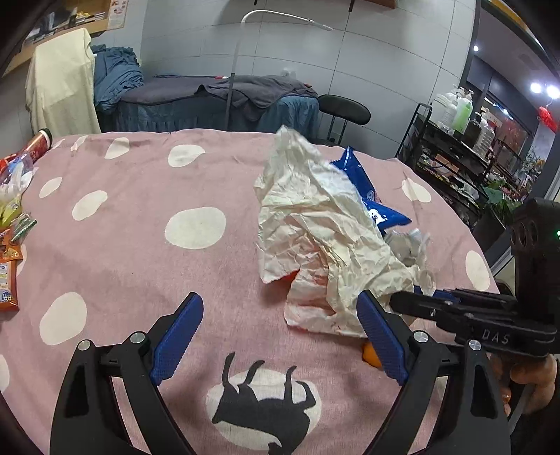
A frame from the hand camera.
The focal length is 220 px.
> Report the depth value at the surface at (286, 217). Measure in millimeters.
Roughly 150 mm.
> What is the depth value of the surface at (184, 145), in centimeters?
About 34.5 cm from the camera.
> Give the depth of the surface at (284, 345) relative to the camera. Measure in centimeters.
It's about 14.2 cm away.
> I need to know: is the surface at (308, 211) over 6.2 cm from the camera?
Yes.
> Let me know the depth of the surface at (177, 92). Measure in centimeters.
The camera is 80.2 cm from the surface at (177, 92).
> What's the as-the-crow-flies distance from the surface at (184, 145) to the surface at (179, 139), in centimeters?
3.4 cm
